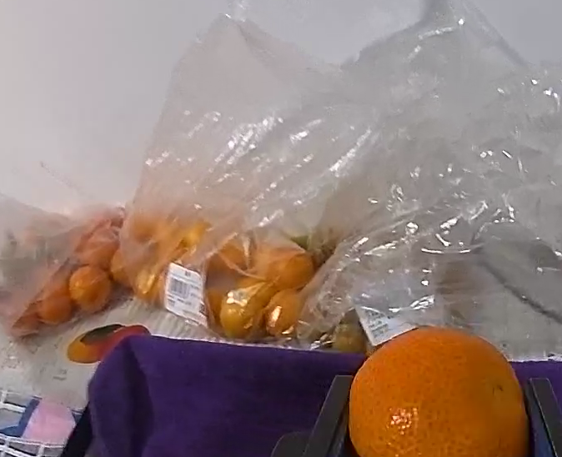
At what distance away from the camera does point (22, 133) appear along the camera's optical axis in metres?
0.498

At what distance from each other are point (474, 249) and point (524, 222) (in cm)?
3.1

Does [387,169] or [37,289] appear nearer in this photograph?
[387,169]

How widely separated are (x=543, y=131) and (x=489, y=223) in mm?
55

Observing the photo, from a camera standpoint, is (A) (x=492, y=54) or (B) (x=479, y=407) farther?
(A) (x=492, y=54)

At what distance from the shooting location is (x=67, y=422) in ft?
1.128

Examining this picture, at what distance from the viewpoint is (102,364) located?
33.0cm

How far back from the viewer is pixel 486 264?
255mm

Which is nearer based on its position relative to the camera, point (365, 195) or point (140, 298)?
point (365, 195)

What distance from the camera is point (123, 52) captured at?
0.408 meters

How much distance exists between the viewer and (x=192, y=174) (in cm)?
36.2

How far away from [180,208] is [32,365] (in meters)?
0.199

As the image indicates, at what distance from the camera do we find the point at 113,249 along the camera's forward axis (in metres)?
0.460

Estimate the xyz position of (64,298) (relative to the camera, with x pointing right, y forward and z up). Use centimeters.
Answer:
(-20.1, 43.7, -5.8)

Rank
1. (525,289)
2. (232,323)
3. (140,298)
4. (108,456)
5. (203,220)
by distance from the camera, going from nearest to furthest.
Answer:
(525,289) → (108,456) → (232,323) → (203,220) → (140,298)

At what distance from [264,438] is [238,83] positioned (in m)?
0.211

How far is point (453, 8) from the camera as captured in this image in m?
0.301

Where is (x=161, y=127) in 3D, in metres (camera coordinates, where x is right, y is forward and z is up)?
(-0.086, 0.350, 0.069)

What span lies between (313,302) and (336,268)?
2.7 centimetres

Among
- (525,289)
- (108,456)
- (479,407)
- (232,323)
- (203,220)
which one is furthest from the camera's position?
(203,220)

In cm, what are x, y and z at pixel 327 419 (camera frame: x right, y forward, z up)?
(0.8, 9.8, -3.8)

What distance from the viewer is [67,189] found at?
520 millimetres

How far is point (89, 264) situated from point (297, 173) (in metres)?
0.224
